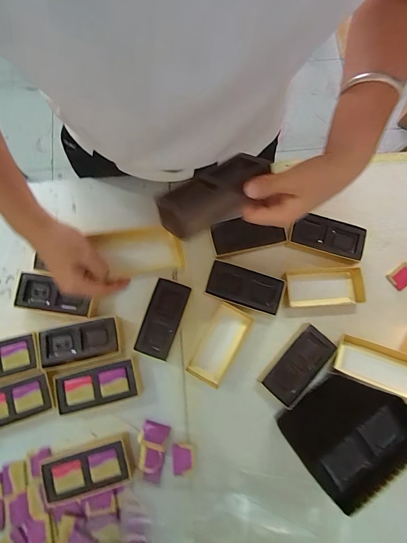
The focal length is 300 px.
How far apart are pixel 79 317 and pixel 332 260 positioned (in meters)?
0.404

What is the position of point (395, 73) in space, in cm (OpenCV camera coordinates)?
(18.2, -18.8, 28.0)

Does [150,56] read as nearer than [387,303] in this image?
Yes

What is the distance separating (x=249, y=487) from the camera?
40.8cm

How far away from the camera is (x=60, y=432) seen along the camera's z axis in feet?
1.406

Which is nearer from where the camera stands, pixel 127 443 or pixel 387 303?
pixel 127 443

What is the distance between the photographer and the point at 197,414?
0.437 m

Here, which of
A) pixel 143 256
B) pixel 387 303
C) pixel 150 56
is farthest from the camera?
pixel 387 303

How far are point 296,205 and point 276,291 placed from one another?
185mm

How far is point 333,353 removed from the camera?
427mm

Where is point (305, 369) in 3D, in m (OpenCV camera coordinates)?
(0.145, 0.139, 0.423)

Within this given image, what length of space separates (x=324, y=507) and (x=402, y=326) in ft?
0.931

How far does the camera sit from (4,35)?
19.2 centimetres

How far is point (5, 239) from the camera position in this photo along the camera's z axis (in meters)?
0.486

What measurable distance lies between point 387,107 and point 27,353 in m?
0.531

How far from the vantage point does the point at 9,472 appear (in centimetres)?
42.0

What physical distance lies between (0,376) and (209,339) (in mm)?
304

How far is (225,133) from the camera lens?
313mm

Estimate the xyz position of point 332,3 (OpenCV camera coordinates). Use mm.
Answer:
(95, -197, 217)

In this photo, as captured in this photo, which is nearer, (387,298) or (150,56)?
(150,56)

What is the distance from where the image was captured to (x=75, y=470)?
0.399m

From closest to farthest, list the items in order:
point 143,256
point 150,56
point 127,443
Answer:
point 150,56, point 143,256, point 127,443

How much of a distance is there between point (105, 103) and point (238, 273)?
0.932ft
